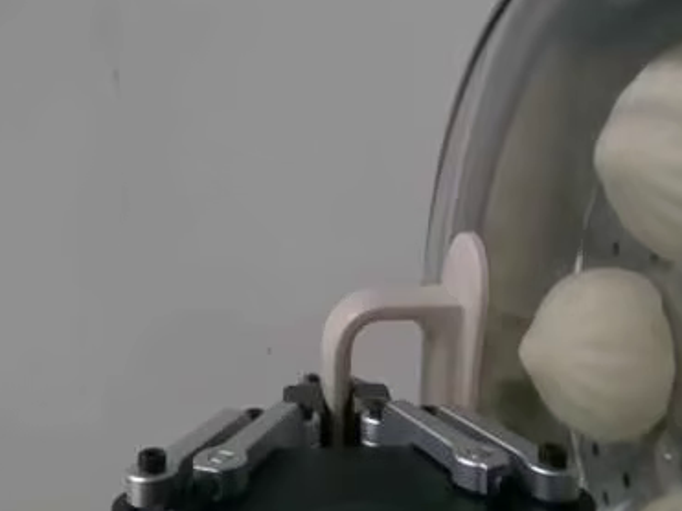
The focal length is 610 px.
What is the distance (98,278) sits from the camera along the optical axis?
502 mm

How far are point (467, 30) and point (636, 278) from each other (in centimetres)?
30.5

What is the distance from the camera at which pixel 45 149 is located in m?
0.485

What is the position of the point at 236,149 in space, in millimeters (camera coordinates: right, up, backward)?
(-88, 88, -501)

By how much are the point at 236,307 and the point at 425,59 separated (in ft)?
0.863

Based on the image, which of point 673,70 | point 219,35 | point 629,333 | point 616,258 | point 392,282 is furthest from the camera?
point 392,282

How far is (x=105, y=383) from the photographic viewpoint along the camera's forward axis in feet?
1.686

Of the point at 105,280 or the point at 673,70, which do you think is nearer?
the point at 673,70

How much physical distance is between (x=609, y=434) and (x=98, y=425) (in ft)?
1.370

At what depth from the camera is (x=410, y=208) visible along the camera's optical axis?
52.2 centimetres

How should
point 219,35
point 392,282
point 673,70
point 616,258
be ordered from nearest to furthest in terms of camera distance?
point 673,70 < point 616,258 < point 219,35 < point 392,282

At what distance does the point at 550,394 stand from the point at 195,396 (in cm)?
33.5

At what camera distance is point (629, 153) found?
20.8 cm

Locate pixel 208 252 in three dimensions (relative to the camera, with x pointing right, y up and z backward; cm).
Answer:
(-11.3, 0.2, -50.9)

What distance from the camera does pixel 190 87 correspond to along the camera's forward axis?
0.491 metres

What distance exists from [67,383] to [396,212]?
0.321m

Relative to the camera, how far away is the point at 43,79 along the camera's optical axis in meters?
0.478

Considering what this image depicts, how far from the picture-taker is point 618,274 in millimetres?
278

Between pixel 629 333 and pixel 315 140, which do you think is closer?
pixel 629 333

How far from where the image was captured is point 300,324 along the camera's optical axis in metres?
0.525

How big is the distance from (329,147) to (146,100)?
0.158m

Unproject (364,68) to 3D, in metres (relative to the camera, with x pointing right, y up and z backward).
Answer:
(0.019, 0.155, -0.503)
